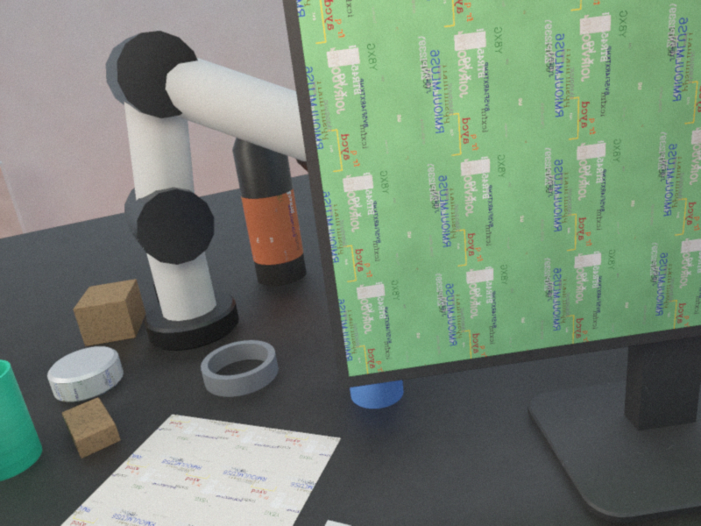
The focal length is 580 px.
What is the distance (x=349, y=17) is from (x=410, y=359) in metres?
0.264

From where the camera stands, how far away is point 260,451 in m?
0.586

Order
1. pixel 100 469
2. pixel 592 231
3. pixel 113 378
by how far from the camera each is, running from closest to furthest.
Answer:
pixel 592 231 → pixel 100 469 → pixel 113 378

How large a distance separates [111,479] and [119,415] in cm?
11.4

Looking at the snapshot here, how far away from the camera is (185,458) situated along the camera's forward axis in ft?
1.931

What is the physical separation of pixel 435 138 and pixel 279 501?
34.4 centimetres

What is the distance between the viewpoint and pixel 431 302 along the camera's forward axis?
1.502 ft

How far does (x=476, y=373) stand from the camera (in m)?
0.670

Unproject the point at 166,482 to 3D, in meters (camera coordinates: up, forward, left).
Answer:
(-0.213, 0.559, 0.178)

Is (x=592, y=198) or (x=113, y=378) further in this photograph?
(x=113, y=378)

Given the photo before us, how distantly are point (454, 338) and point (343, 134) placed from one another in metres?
0.189

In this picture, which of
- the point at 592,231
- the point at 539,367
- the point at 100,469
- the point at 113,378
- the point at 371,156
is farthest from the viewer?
the point at 113,378

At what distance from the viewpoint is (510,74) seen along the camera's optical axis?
40.0cm

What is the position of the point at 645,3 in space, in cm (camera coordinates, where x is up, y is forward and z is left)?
(17.6, 39.0, -20.0)

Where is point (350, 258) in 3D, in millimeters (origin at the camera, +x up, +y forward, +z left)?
(4, 439, 0)

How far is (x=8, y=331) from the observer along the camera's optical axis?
3.092ft

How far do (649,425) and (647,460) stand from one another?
0.045 metres

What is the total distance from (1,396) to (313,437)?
12.38 inches

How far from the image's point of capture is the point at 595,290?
466mm

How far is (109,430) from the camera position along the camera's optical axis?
620 mm

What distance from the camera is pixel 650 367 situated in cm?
50.9

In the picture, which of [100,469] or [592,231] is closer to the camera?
[592,231]

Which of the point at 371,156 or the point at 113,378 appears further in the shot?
the point at 113,378
